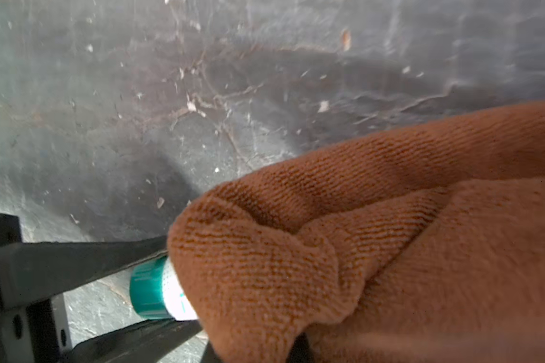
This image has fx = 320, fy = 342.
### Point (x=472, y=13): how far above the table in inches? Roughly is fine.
about 0in

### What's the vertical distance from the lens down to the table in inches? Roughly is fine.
about 5in

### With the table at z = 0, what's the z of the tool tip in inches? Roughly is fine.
about 2in

